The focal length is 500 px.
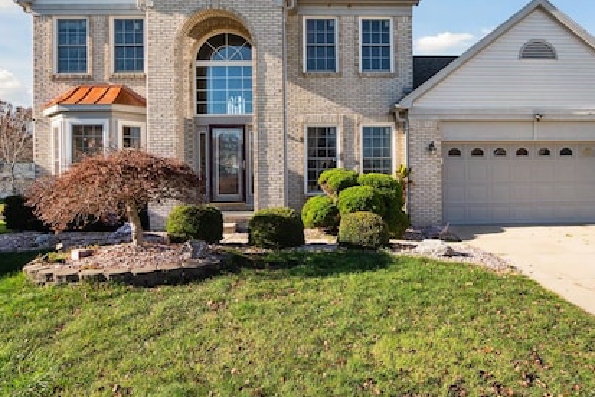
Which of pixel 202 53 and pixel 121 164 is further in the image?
pixel 202 53

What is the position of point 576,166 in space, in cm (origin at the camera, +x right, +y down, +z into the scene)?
(836, -97, 1437)

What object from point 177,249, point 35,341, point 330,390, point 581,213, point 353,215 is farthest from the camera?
point 581,213

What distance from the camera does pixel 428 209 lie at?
14042 millimetres

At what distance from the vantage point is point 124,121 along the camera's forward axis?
13931 millimetres

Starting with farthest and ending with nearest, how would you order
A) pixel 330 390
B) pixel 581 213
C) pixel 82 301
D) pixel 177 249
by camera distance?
pixel 581 213
pixel 177 249
pixel 82 301
pixel 330 390

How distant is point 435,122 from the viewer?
46.1ft

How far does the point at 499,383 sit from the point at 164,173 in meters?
5.51

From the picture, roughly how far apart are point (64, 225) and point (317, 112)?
27.9ft

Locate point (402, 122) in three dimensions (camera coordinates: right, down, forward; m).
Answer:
(3.09, -2.21, 14.40)

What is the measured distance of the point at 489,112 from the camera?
45.9 feet

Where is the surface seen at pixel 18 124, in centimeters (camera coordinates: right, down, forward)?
(-2614, -702, 4926)

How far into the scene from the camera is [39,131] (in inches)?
597

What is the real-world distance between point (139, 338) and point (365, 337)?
2350 mm

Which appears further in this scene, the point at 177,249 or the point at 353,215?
the point at 353,215

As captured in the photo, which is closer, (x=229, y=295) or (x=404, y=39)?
(x=229, y=295)

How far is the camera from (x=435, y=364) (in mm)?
4504

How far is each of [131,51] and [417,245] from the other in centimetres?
1039

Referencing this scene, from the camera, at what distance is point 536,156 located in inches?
569

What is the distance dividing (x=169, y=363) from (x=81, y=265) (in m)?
3.24

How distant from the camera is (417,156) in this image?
46.2 feet

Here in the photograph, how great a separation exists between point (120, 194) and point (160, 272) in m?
1.30

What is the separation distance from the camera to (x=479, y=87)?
45.9ft
